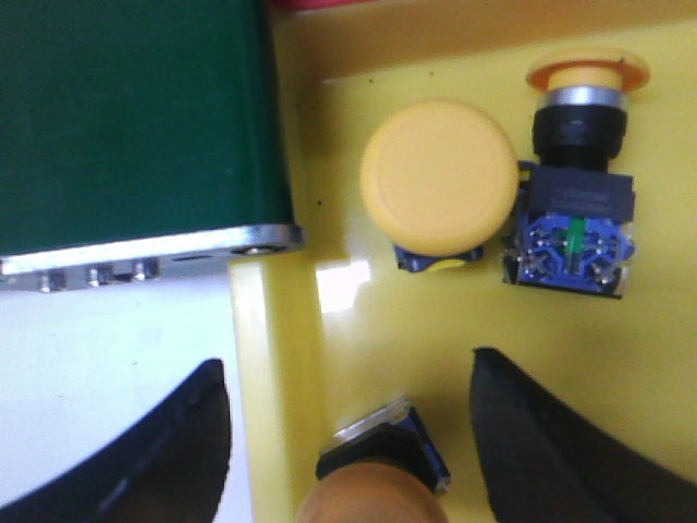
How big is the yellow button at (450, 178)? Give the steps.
Real size ~ 3.7 cm
Edges: (361, 178), (517, 178)
Size in pixels = 517 - 361 = 156 px
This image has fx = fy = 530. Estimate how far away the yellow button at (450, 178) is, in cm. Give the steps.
Depth = focal length * real size / size in pixels = 530 * 3.7 / 156 = 12.6 cm
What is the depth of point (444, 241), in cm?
12.7
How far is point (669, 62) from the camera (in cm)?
19.9
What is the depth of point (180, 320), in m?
0.213
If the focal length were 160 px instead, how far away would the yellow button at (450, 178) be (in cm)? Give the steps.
Depth = focal length * real size / size in pixels = 160 * 3.7 / 156 = 3.8 cm
